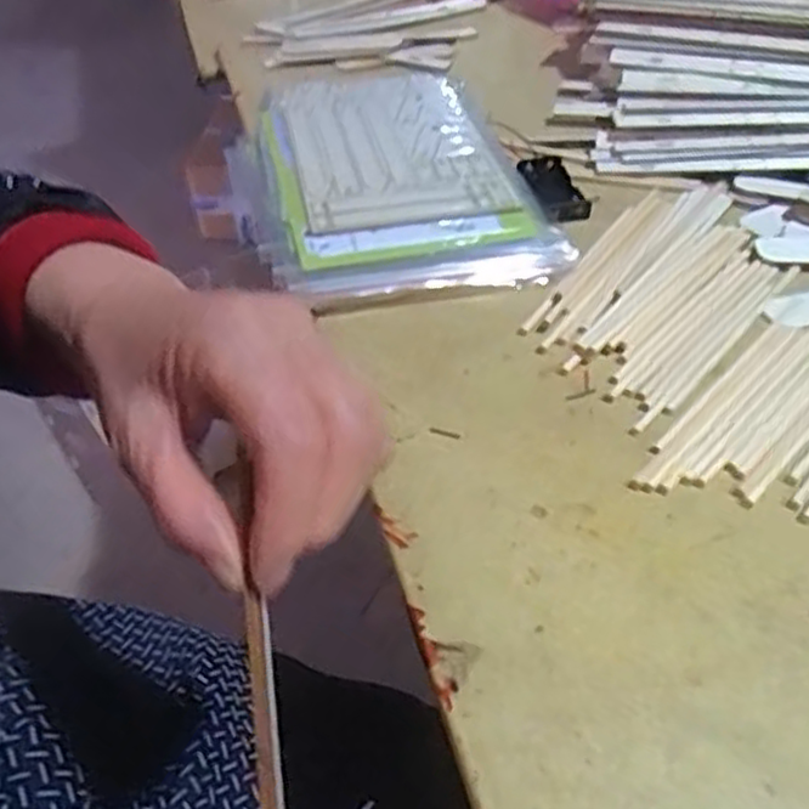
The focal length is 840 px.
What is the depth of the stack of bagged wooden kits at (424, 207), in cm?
58.2
